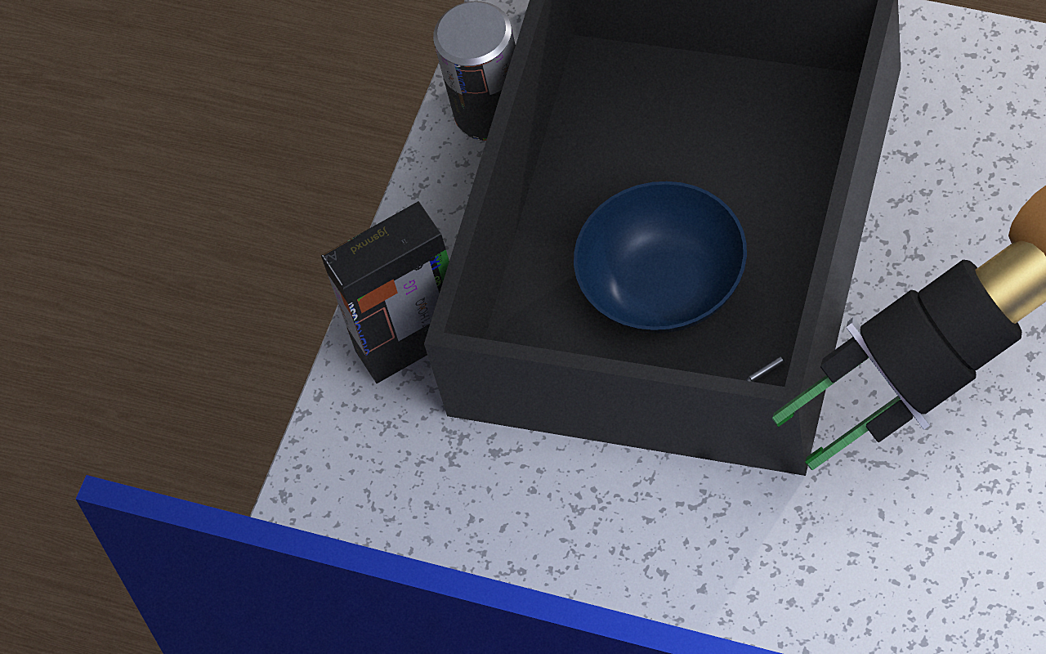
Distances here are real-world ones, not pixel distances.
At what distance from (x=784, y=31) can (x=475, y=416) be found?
42.9 cm

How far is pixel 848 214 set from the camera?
2.441m

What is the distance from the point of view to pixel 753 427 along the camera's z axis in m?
2.381

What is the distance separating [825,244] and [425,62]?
1.343 meters

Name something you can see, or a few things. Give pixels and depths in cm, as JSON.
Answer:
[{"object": "box", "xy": [389, 288], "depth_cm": 242.8}, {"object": "bowl", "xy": [660, 257], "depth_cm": 254.4}]

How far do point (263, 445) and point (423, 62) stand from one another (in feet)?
1.770

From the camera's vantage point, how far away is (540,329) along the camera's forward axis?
2529 mm

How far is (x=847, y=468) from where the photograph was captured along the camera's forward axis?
2.430 metres

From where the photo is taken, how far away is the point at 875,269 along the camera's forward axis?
251.9cm

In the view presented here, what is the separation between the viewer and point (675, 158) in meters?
2.597

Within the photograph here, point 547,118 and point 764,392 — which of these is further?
point 547,118

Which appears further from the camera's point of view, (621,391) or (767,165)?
(767,165)

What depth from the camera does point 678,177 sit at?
8.485ft

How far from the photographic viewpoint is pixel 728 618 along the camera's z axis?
2.378 m

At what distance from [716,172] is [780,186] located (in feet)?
0.186

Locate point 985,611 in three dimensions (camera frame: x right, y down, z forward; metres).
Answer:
(0.358, 0.219, 2.353)

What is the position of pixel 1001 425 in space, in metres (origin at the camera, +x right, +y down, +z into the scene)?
(0.382, 0.079, 2.432)

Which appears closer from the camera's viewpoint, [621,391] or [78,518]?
[621,391]
